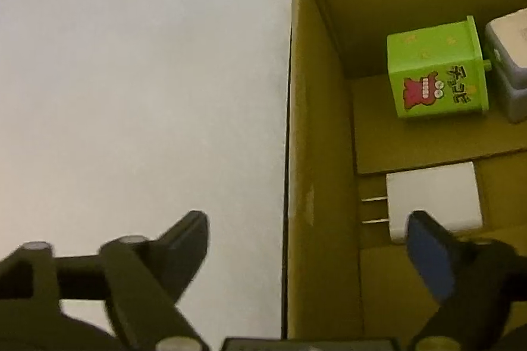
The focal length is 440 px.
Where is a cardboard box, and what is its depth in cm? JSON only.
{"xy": [351, 282], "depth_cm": 19.4}
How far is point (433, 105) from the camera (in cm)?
21.7
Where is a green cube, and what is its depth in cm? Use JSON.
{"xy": [438, 70], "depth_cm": 20.9}
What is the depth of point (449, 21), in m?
0.233
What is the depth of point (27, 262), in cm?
7.9
